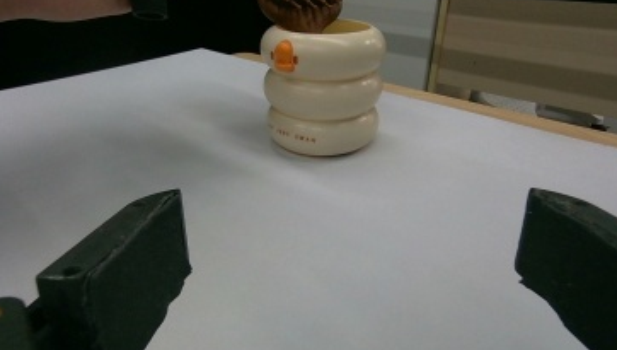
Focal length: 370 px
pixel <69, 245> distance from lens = 9 inches.
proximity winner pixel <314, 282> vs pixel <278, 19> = Pixel <314, 282>.
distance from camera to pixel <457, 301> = 7 inches.
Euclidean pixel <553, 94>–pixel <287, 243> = 53 inches.
